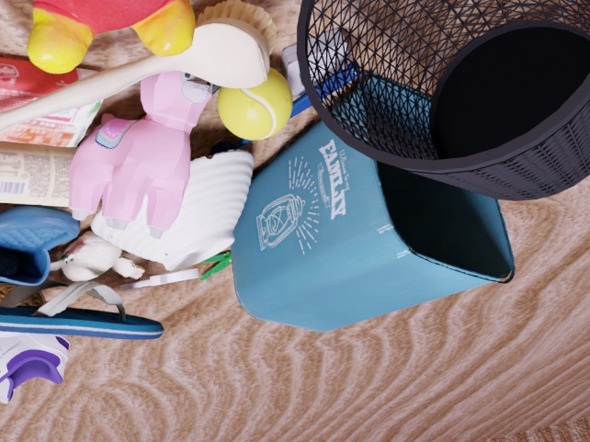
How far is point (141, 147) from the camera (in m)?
0.676
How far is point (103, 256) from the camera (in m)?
0.910
